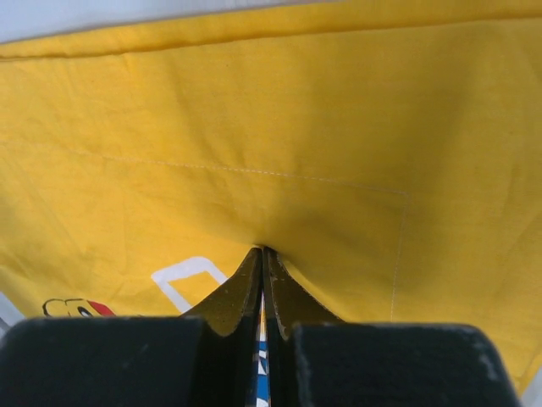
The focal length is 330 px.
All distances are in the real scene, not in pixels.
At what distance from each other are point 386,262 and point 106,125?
125mm

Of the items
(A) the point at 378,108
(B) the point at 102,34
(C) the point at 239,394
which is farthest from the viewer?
(B) the point at 102,34

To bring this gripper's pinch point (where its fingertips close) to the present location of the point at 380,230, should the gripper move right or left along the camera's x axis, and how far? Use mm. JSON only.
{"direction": "right", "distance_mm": 41}

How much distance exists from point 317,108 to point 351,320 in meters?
0.096

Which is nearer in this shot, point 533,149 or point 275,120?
point 533,149

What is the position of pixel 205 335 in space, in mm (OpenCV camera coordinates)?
(-7, 13, 34)

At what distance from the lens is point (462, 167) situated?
0.295 ft

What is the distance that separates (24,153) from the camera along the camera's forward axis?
6.90 inches

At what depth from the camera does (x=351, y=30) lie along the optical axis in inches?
3.23

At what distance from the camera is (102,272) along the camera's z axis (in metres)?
0.223

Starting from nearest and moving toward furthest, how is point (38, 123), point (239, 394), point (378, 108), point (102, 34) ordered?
point (239, 394) < point (378, 108) < point (102, 34) < point (38, 123)

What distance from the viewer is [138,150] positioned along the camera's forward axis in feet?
0.453

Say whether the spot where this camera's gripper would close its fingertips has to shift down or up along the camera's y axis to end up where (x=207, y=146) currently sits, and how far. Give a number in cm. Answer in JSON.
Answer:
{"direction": "up", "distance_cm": 4.2}

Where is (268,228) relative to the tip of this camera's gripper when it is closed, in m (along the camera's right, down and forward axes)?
(0.003, -0.011, -0.015)

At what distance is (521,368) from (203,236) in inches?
5.34

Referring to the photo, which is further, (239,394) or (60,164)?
(60,164)

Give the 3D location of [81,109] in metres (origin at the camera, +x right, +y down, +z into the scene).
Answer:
(-0.079, -0.041, 0.138)

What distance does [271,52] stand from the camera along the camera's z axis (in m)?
0.093

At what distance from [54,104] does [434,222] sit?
0.519 ft

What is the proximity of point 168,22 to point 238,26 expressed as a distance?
0.024 m

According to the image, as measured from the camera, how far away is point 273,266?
0.115 meters

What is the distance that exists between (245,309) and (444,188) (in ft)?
0.215

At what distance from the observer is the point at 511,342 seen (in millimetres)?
115

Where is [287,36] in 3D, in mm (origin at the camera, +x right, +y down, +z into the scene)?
(4, -46, 89)

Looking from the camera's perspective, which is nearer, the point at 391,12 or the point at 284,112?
the point at 391,12

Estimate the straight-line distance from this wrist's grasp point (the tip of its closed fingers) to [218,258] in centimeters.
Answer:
2.6

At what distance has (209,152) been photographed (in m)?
0.123
